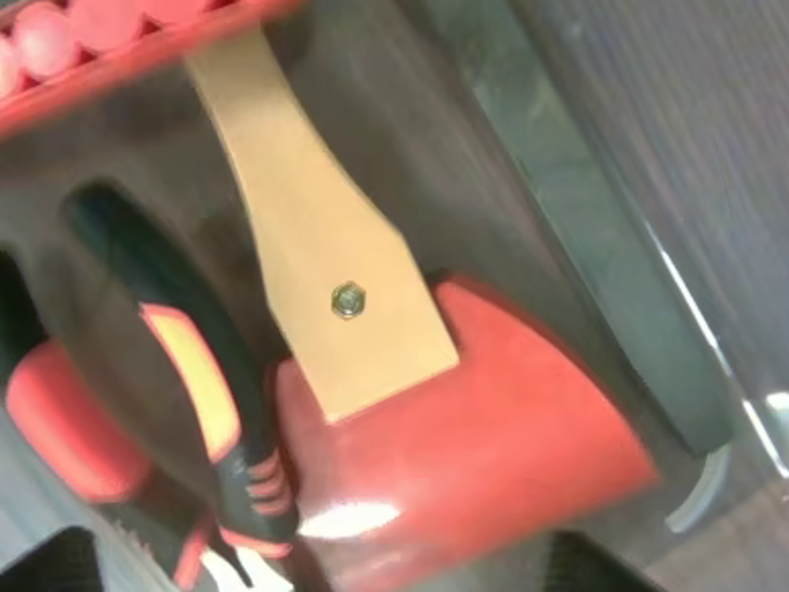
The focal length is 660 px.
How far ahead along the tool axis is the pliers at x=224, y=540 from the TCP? Around 5.0 centimeters
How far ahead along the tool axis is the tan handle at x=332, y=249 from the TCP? Around 7.1 centimeters
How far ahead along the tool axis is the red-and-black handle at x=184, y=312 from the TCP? Around 5.3 centimeters
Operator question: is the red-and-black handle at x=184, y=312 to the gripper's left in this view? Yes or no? Yes
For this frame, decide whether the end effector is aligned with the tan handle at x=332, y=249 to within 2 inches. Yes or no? Yes
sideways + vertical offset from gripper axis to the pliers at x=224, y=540 2.3 centimeters left, 4.2 centimeters down
